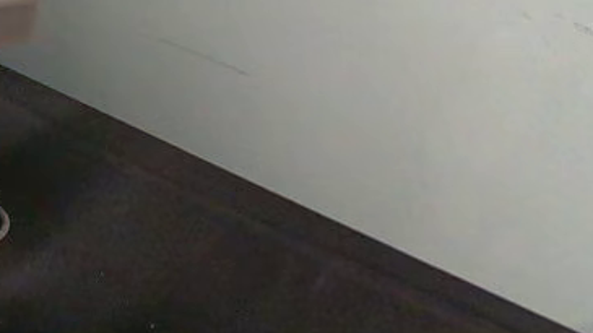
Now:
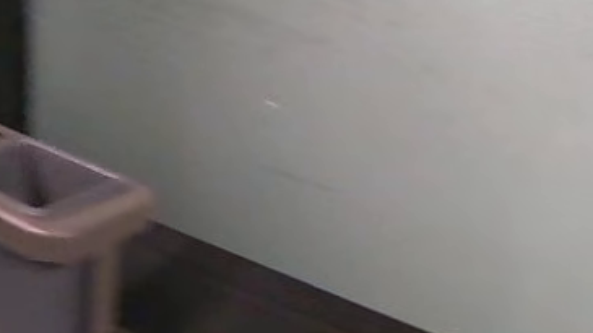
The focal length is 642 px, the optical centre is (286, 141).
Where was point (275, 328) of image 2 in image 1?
[182, 214]
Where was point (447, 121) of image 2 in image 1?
[378, 6]
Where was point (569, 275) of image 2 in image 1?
[481, 182]
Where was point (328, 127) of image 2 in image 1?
[245, 0]
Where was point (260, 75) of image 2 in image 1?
out of view
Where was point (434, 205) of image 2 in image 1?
[352, 98]
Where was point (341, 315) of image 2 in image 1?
[259, 205]
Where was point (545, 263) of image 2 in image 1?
[458, 169]
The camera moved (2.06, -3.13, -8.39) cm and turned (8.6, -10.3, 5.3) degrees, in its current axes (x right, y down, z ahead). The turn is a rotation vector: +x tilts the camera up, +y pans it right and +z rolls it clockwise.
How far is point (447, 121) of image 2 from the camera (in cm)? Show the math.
Same point in image 1: (378, 6)
Lens distortion: small
With the camera's turn undone = (378, 6) rotated by (-8.6, 10.3, -5.3) degrees = (488, 87)
Shift in x = 488 - 447 = 41 px
Pixels from centre = 488 - 286 = 202 px
Depth = (focal length * move right - pixels from centre * move ahead) / shift = (642 * 2.06 - 202 * (-8.39)) / 41 = (1322.52 - (-1694.78)) / 41 = 3017.3 / 41 = 73.6 cm
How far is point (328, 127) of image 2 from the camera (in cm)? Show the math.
Same point in image 1: (245, 0)
Lens distortion: small
With the camera's turn undone = (245, 0) rotated by (-8.6, 10.3, -5.3) degrees = (352, 97)
Shift in y = 97 - 127 = -30 px
Pixels from centre = 97 - 141 = -44 px
Depth = (focal length * move down - pixels from centre * move ahead) / shift = (642 * (-3.13) - (-44) * (-8.39)) / (-30) = (-2009.46 - 369.16) / (-30) = -2378.62 / (-30) = 79.3 cm
